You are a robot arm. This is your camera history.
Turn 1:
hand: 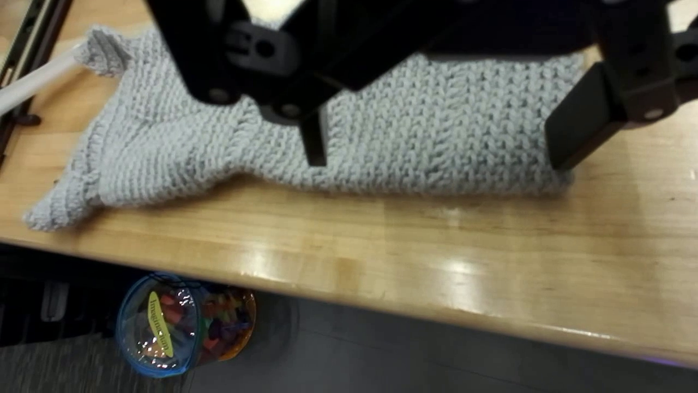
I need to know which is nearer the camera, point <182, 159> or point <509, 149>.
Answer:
Point <509, 149>, I think.
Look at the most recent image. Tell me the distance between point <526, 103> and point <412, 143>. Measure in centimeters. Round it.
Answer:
Around 4 cm.
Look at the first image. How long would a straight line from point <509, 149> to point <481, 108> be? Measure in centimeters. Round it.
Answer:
2 cm or so.
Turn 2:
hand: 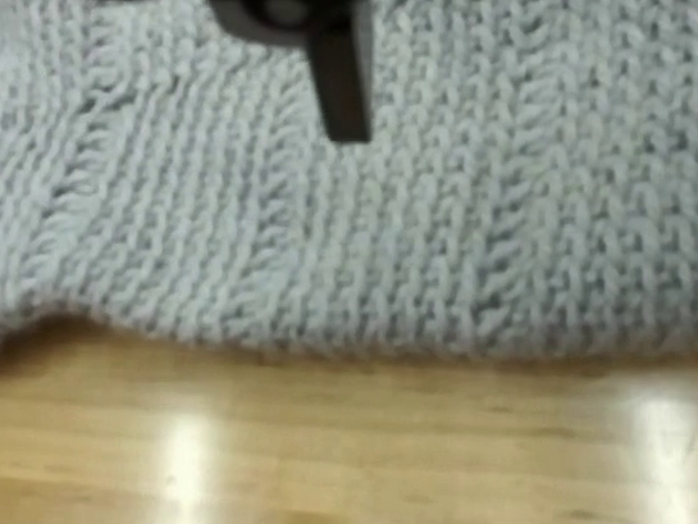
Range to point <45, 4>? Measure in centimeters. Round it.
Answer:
Roughly 24 cm.
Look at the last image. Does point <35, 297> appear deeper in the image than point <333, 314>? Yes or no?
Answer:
yes
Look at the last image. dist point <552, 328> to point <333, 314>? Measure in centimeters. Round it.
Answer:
Roughly 4 cm in a straight line.
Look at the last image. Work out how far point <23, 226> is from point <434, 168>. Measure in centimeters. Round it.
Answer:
About 10 cm apart.
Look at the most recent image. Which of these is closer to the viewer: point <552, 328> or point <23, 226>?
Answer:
Point <552, 328>, I think.
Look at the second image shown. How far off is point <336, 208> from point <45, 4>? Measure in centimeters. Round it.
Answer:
About 11 cm, straight-line.
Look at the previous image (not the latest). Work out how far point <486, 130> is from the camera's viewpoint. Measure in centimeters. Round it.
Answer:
The camera is 14 cm from point <486, 130>.
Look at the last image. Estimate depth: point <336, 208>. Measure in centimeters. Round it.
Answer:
Point <336, 208> sits about 18 cm away.
